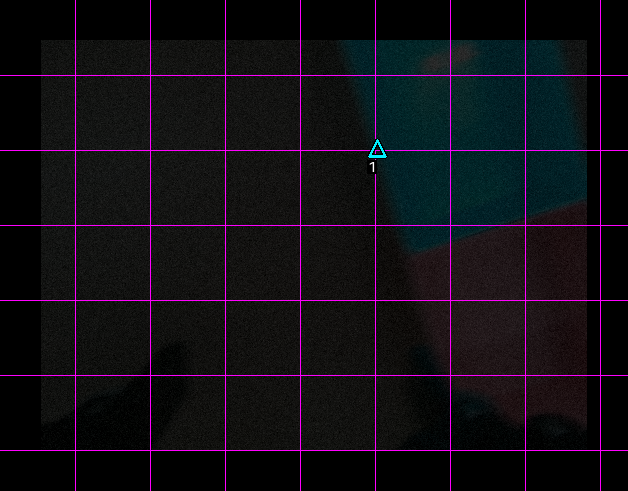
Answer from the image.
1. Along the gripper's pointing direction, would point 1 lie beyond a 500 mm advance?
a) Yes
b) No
b)
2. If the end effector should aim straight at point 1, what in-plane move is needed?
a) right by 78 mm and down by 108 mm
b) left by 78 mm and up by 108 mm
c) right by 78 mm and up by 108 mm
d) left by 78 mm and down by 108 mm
c)
